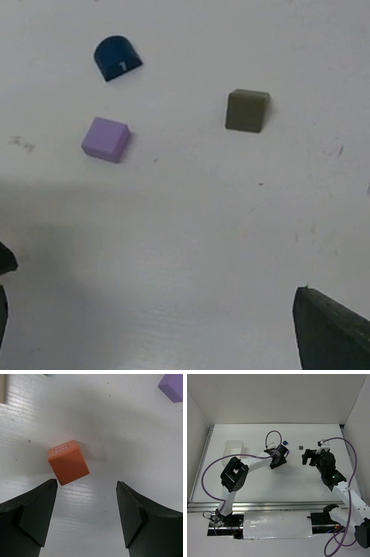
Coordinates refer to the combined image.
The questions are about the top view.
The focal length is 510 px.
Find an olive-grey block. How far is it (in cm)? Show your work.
Location: (247, 110)
Edge pixels: (244, 130), (250, 91)
Apparent size = √((250 − 244)² + (130 − 91)²) = 39 px
Real size ≈ 3.1 cm
Depth = focal length × real size / apparent size = 510 × 3.1 / 39 = 40.5 cm
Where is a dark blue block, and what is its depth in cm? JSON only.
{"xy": [118, 57], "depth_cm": 43.8}
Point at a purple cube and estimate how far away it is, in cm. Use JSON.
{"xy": [106, 139], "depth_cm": 40.7}
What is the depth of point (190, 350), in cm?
34.7
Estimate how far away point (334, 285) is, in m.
0.347
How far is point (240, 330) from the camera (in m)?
0.347
